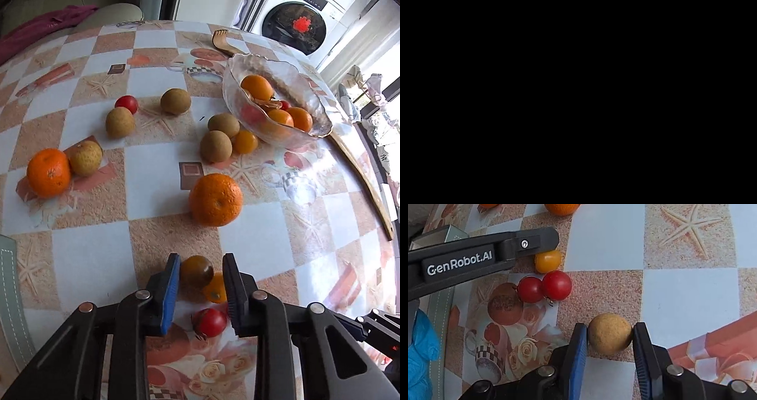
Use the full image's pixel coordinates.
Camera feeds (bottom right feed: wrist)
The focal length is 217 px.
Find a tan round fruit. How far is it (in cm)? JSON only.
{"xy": [610, 339], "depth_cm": 11.1}
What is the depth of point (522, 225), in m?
0.210
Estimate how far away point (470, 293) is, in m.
0.215
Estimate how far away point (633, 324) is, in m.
0.140
